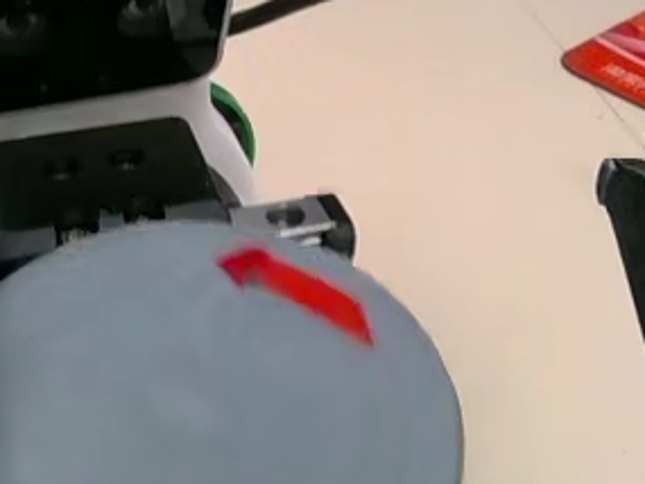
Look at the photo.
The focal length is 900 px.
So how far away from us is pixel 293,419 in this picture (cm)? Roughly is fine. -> ~7 centimeters
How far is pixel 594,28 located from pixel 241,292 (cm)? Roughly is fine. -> ~56 centimeters
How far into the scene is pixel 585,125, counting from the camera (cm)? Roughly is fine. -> ~50 centimeters
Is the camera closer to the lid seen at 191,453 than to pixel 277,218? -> yes
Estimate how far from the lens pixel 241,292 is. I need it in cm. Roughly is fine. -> ~8 centimeters
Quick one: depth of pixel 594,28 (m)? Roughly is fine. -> ~0.59 meters
